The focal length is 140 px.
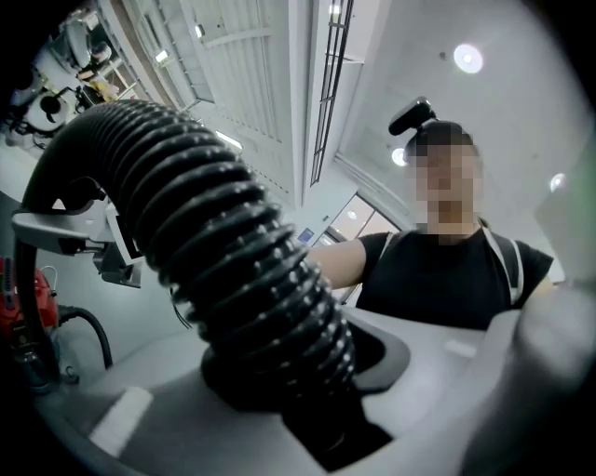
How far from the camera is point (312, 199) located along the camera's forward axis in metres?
4.38

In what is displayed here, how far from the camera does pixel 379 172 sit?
4.05 meters

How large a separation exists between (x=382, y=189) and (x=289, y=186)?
3.01 metres

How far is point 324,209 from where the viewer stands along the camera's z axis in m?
4.33

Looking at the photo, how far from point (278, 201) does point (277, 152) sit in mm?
1885

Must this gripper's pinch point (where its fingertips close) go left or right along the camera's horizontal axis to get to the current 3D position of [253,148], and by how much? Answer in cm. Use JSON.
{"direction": "left", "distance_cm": 133.2}

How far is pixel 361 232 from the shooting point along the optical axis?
4.40m

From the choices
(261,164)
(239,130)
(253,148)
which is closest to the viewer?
(239,130)

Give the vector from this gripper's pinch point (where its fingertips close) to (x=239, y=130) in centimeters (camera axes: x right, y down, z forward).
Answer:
(-150.8, -261.7, 260.7)

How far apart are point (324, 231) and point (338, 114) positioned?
3150 millimetres

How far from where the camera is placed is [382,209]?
4.40 m

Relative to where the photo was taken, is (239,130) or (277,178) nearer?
(239,130)

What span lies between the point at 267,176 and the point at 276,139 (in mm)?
1868

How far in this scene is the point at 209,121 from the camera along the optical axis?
3032 mm

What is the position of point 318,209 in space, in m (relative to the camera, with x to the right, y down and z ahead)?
(0.483, -0.872, 4.322)

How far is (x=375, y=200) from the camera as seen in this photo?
429.9 centimetres

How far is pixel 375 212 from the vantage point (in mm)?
4532

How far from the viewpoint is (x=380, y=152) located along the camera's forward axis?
11.504ft

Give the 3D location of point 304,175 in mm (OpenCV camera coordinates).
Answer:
(53, -1386, 2967)

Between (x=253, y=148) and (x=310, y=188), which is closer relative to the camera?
(x=253, y=148)

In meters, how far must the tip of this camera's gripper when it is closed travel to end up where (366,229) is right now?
4.83

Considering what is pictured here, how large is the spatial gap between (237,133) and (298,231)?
3.21m

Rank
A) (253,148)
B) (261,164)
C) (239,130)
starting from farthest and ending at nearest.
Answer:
(261,164) > (253,148) > (239,130)

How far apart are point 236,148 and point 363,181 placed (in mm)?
3988

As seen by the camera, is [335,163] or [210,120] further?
[335,163]

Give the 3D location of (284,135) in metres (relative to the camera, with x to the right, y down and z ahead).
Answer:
(-0.291, -1.650, 1.960)
